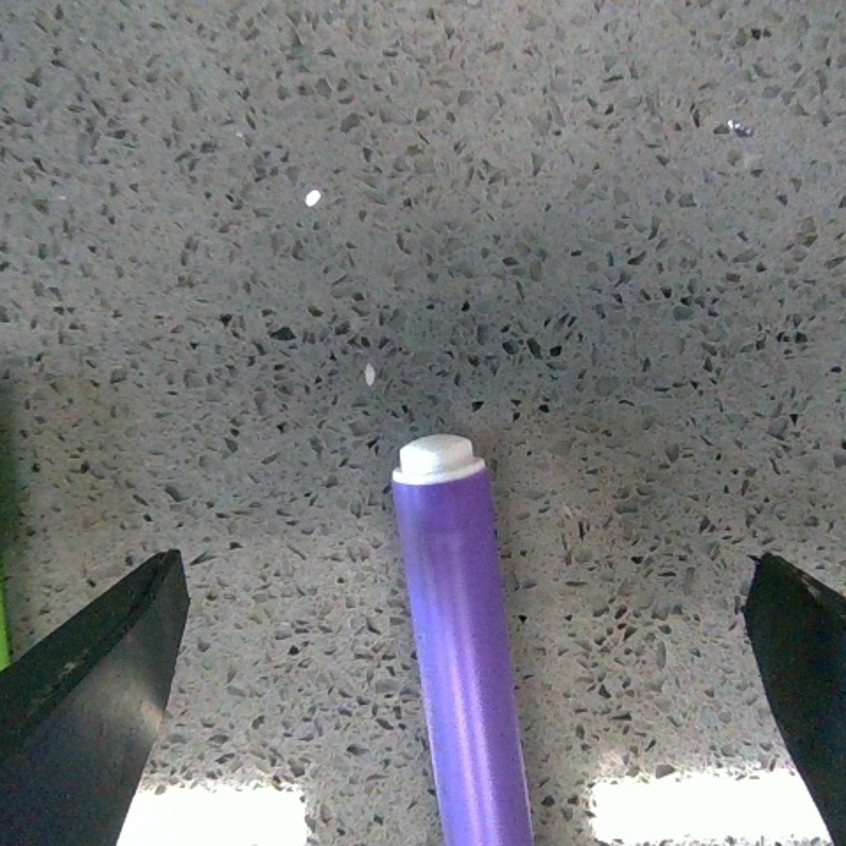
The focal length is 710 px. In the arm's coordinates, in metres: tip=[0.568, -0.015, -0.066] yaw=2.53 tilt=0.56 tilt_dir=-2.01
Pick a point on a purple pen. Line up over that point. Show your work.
Purple pen: at (441, 485)
Spot straight below the gripper: (457, 571)
Error right in the image ~ -0.003 m
Error up in the image ~ 0.013 m
Image right, in the arm's axes = (cos(yaw), sin(yaw)) = (cos(2.53), sin(2.53)) = (-0.819, 0.574)
Image up, in the arm's axes = (-sin(yaw), cos(yaw)) = (-0.574, -0.819)
Move = error right * image right + error up * image up = -0.003 * (-0.819, 0.574) + 0.013 * (-0.574, -0.819) = (-0.005, -0.012) m
New position = tip + move = (0.568, -0.015) + (-0.005, -0.012) = (0.563, -0.027) m
Distance to move = sqrt((-0.005)**2 + (-0.012)**2) = 0.013 m
Lined up already (within 0.02 m)? 0.013 < 0.02, so yes
